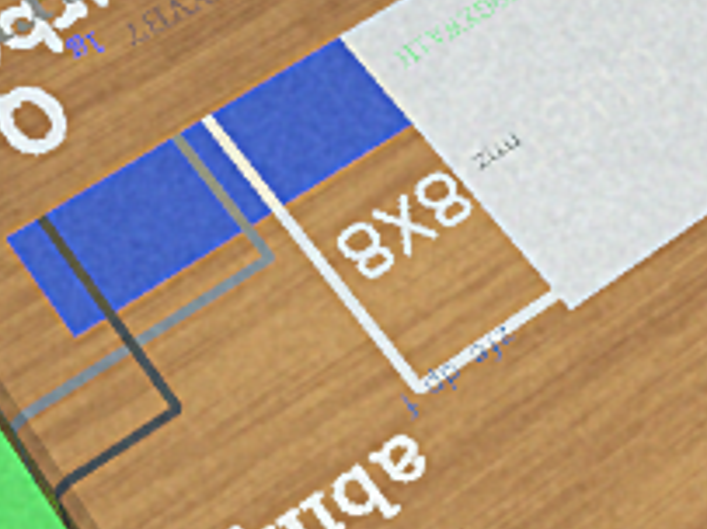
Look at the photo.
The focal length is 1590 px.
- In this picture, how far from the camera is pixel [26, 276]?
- around 8.7 in
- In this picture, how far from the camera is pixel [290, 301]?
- around 8.7 in
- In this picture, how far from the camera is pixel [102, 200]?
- around 8.9 in
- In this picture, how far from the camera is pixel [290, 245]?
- around 8.8 in
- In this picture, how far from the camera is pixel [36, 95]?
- around 9.1 in
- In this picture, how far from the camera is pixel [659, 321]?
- around 8.8 in
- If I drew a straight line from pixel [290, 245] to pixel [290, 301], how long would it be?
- around 0.3 in
